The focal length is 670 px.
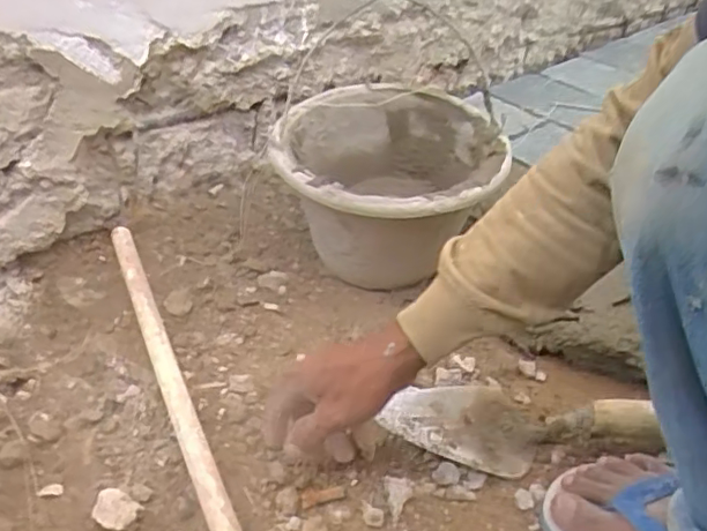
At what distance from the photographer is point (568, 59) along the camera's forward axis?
4.592 ft

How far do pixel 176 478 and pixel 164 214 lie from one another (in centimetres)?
39.2

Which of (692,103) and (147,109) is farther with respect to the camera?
(147,109)

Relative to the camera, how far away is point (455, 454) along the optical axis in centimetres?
58.6

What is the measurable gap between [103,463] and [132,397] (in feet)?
0.242

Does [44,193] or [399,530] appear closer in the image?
[399,530]

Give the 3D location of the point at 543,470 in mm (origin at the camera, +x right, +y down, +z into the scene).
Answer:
(170, 183, 595)

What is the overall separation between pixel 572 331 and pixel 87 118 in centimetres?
58.9

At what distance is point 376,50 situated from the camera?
3.528 feet

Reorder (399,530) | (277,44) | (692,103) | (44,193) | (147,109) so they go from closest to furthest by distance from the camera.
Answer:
(692,103)
(399,530)
(44,193)
(147,109)
(277,44)

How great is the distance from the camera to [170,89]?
0.849m

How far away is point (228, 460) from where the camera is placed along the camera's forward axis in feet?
1.958

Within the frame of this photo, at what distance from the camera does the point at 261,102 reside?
924 millimetres

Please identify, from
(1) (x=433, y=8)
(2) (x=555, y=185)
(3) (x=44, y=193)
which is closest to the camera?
(2) (x=555, y=185)

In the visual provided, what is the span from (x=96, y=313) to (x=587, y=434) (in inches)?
21.35

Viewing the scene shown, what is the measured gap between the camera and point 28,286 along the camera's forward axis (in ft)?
2.616

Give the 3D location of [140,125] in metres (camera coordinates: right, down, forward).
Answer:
(-0.266, -0.175, 0.832)

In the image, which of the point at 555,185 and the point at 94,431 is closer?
the point at 555,185

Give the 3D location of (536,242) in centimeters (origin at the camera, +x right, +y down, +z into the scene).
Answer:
(12.5, -1.5, 45.4)

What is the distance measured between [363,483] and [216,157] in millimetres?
520

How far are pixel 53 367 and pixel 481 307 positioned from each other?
48.1 cm

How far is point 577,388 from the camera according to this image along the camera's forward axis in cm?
67.6

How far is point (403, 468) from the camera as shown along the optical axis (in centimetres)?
58.8
